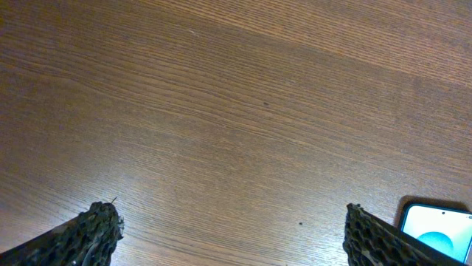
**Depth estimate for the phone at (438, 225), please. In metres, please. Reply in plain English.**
Estimated at 0.267 metres.

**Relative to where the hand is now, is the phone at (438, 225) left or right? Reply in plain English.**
I'd say right.

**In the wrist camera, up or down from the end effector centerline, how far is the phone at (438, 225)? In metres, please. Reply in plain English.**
Approximately 0.138 metres down.

